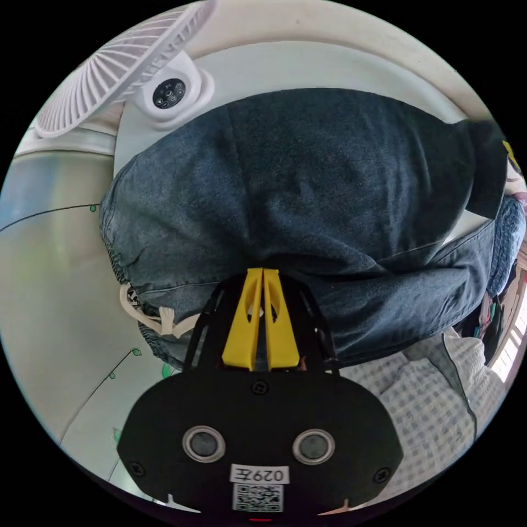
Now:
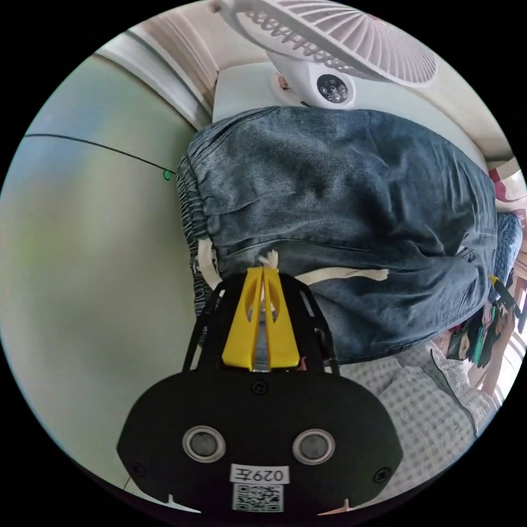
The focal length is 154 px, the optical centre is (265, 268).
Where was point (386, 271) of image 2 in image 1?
hidden
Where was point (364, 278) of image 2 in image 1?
hidden
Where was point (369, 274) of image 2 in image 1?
hidden
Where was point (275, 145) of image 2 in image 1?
[139, 201]
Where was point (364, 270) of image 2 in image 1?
hidden
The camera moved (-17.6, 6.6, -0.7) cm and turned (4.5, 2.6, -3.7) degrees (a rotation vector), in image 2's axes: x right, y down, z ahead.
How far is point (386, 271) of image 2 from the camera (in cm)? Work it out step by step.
Match in image 1: hidden, so can't triangulate
Depth by eye ≈ 17.5 cm
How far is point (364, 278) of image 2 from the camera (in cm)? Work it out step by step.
Match in image 1: hidden, so can't triangulate
Depth by eye ≈ 19.0 cm
